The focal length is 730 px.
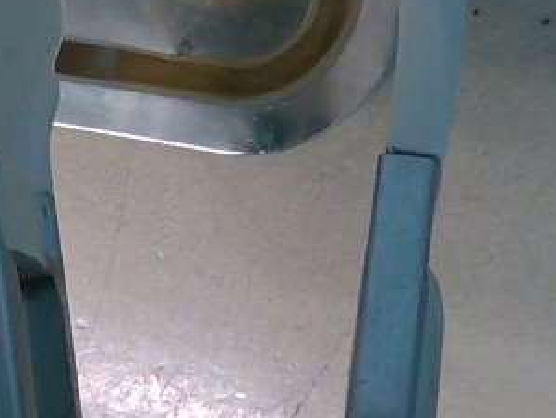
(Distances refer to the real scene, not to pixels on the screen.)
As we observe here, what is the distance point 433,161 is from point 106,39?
0.372 feet

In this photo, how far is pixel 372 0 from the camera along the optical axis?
171 millimetres

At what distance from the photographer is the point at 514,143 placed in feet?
0.593

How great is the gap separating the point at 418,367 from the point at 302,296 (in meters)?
0.109

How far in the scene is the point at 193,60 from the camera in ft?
0.579

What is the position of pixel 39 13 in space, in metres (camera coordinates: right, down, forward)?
(-0.034, -0.028, 0.103)

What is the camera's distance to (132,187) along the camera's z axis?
0.184m

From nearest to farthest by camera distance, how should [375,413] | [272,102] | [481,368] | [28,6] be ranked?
1. [375,413]
2. [28,6]
3. [272,102]
4. [481,368]

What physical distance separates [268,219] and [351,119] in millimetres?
32

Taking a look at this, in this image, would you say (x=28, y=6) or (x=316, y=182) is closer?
(x=28, y=6)

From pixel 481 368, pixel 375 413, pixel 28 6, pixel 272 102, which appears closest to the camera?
pixel 375 413

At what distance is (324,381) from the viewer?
19.4 cm

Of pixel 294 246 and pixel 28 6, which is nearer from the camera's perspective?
pixel 28 6

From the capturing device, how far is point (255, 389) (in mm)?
195

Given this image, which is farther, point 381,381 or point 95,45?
point 95,45

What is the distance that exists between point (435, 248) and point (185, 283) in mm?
64

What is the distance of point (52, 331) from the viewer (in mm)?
88

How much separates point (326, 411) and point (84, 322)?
0.230 ft

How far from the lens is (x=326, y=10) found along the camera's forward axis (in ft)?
0.570

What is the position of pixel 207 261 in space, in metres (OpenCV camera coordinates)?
(-0.018, 0.014, 0.187)

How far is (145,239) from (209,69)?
46mm

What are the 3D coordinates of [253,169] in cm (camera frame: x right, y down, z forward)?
(-0.6, -1.0, 18.3)

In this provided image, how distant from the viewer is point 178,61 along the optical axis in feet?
0.579
